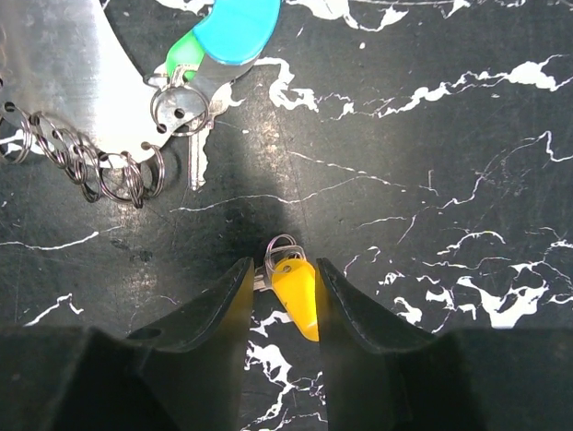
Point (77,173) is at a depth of 15.3 centimetres.
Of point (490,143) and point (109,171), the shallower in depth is point (109,171).
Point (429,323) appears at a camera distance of 19.7 centimetres.
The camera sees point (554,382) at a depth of 3.0 centimetres.
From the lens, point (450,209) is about 18.7 centimetres away.
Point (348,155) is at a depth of 17.3 centimetres.
